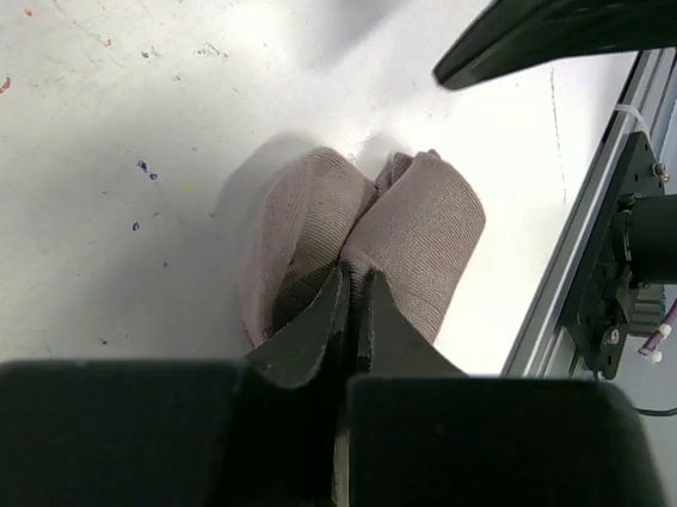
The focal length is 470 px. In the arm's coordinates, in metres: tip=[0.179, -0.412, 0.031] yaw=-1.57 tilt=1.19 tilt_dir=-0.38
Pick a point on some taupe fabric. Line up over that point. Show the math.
Taupe fabric: at (412, 227)
Spot straight below the gripper: (317, 280)
Error right in the picture ≈ 0.013 m
Error up in the picture ≈ 0.017 m
Picture right, in the arm's axes = (cos(yaw), sin(yaw)) = (cos(-1.57), sin(-1.57)) = (0.001, -1.000)
Picture up, in the arm's axes = (-sin(yaw), cos(yaw)) = (1.000, 0.001)
Move = error right * picture right + error up * picture up = 0.013 * (0.001, -1.000) + 0.017 * (1.000, 0.001) = (0.017, -0.013) m
Target = tip + move = (0.179, -0.412) + (0.017, -0.013) = (0.196, -0.425) m
Length of the move = sqrt(0.017^2 + (-0.013)^2) = 0.021 m
Lined up to begin with (within 0.02 m)? 0.021 >= 0.02, so no
